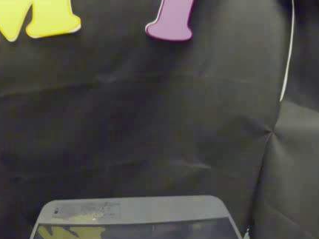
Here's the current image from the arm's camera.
Input: depth check: pixel (251, 1) beyond pixel (43, 176)? Reply YES or NO.
Output: NO.
Input: Of pixel (108, 189) and pixel (104, 89), which sits deeper in the scene?
Output: pixel (108, 189)
Input: Need the camera-distance difference: pixel (30, 181) minus pixel (289, 151). I need it in m. Leave out the unit.
Output: 0.145
Input: Tell me the distance between pixel (222, 121) and pixel (108, 189). I need it in m. Leave out the unit.
Output: 0.526
Input: please estimate depth for pixel (222, 121)
I need it in m. Leave out the unit.
Output: 0.784
